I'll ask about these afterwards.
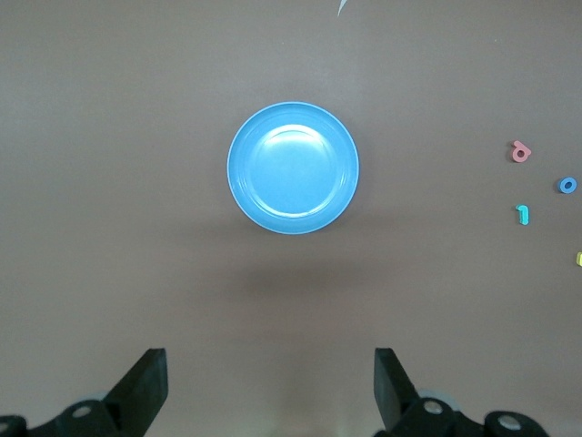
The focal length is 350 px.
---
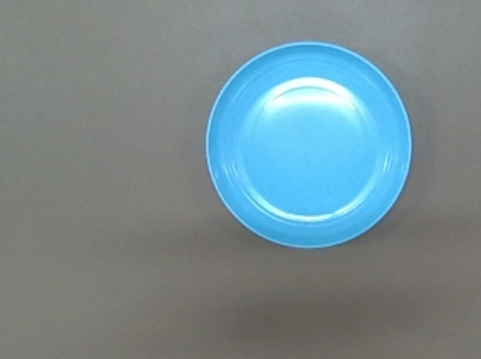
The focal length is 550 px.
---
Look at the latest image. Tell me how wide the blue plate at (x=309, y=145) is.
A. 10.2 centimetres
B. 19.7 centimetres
B
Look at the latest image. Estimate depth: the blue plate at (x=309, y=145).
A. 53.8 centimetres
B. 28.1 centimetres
A
